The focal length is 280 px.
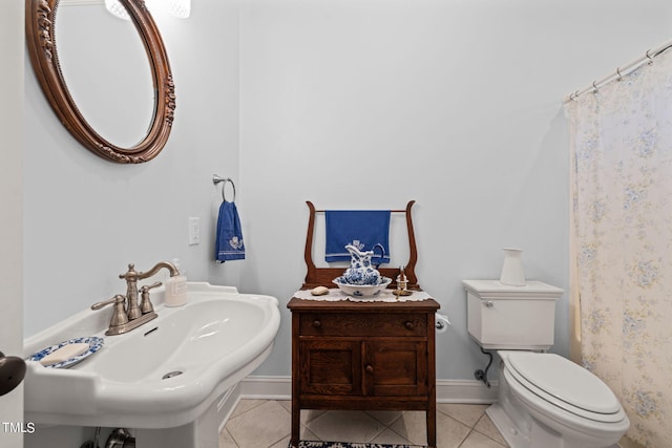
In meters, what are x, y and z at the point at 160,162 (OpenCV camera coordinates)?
(-0.70, -0.25, 1.12)

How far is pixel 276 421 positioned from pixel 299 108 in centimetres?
185

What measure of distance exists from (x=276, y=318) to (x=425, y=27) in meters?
1.91

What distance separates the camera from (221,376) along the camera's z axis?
569mm

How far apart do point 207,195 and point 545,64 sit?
2145 millimetres

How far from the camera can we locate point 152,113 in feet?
3.58

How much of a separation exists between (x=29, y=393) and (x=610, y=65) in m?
2.84

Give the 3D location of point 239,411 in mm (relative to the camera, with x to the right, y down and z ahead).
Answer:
(-561, 1097, 1656)

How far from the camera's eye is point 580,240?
1536mm

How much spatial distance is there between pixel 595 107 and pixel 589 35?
0.62m

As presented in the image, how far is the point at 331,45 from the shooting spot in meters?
1.80

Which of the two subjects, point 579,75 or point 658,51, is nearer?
point 658,51

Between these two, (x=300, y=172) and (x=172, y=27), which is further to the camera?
(x=300, y=172)

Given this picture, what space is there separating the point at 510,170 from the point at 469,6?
1.04 meters

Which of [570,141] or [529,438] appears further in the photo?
[570,141]

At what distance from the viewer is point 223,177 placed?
64.5 inches

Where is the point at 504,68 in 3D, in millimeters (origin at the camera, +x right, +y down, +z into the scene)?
(1044, -962, 1757)

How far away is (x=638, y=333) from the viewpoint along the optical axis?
49.3 inches

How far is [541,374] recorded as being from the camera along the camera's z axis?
124 centimetres

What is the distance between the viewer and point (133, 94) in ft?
3.29

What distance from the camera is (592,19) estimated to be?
5.66ft
